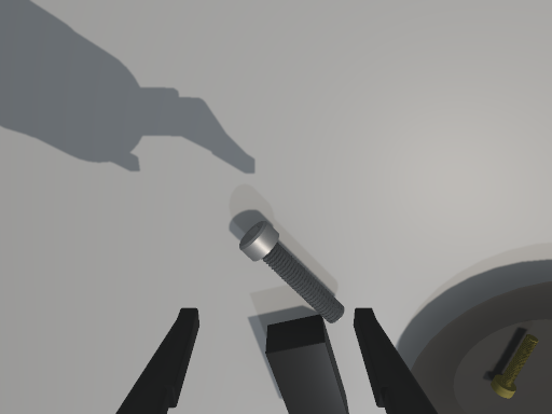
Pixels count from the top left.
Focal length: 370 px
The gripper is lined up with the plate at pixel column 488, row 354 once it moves 161 mm right and 113 mm down.
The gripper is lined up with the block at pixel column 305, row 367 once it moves 20 mm right and 104 mm down.
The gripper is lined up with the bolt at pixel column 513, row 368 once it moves 174 mm right and 116 mm down.
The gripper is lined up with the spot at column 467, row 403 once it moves 155 mm right and 165 mm down.
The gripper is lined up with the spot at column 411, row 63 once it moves 76 mm right and 93 mm up.
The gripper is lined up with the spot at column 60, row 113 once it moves 131 mm left and 64 mm up.
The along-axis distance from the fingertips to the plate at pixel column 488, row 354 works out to 97 mm.
